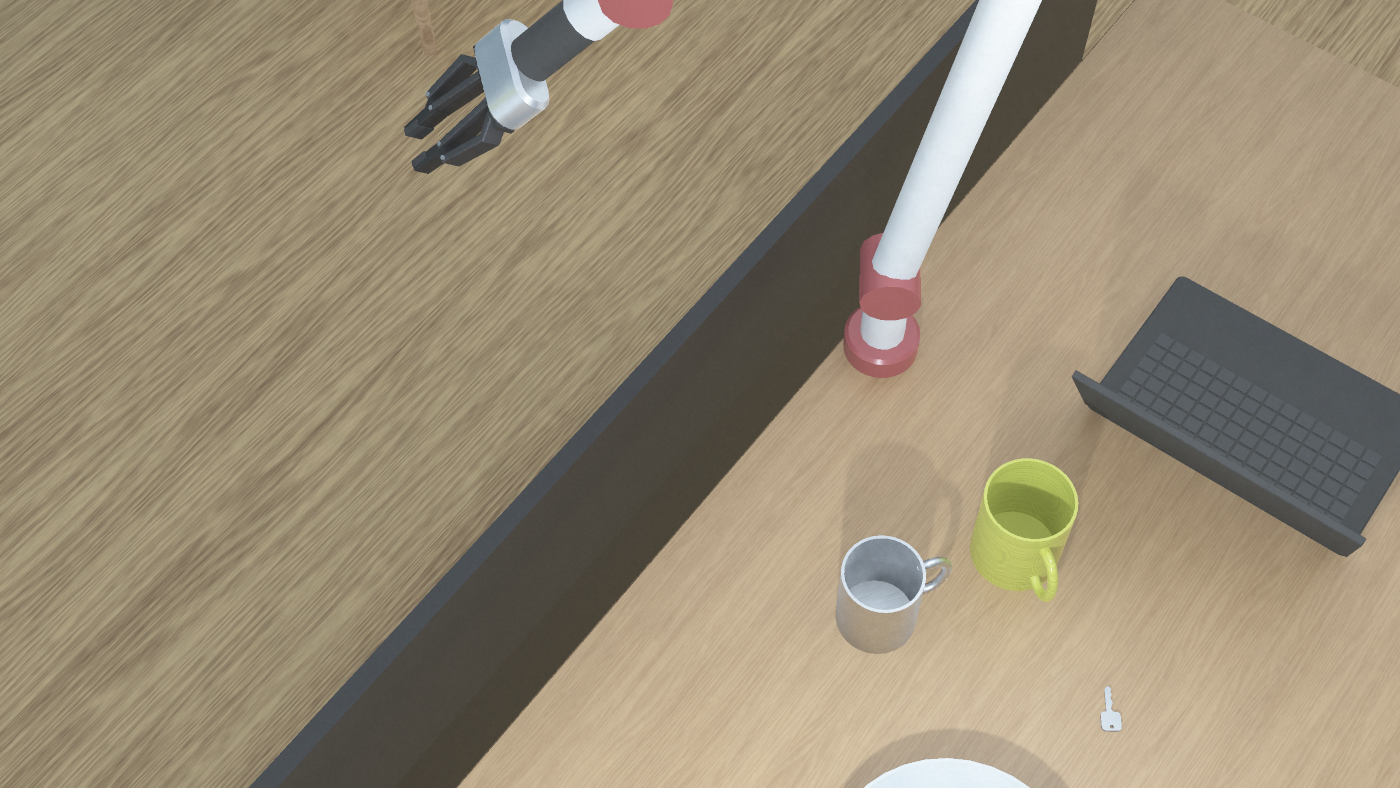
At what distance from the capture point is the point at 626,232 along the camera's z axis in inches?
120.63

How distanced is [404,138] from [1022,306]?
161.3 cm

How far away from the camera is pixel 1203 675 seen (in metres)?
1.69

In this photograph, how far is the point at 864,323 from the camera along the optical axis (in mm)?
1827

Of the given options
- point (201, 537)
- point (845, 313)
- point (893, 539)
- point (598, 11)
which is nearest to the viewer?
point (598, 11)

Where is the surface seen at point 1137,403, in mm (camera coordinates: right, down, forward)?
(472, 10, 1831)

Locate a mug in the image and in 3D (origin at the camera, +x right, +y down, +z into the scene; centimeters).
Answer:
(883, 587), at (18.8, 19.8, 173.5)

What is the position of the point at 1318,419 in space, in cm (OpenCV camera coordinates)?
(66.3, 2.7, 181.9)

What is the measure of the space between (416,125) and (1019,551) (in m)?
0.71

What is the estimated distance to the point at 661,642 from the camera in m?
1.71

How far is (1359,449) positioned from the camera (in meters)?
1.80

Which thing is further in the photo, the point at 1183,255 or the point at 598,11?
the point at 1183,255

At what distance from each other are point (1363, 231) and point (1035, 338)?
0.42 m

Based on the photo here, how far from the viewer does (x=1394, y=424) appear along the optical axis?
1.81 m

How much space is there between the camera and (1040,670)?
169.1 cm

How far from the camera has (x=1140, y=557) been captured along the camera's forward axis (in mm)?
1752

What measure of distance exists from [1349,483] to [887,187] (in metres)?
0.61
